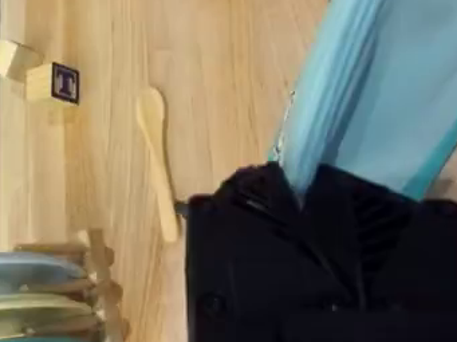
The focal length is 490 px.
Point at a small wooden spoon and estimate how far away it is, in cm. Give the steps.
Location: (156, 161)
Edge pixels: (147, 88), (168, 242)
Apparent span = sqrt((168 - 147)**2 + (242 - 88)**2) = 155 px
Real span ~ 11.0 cm
Depth = focal length * real span / apparent span = 490 * 11.0 / 155 = 34.8 cm
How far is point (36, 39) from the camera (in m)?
0.444
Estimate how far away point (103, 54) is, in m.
0.392
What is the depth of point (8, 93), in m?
0.453
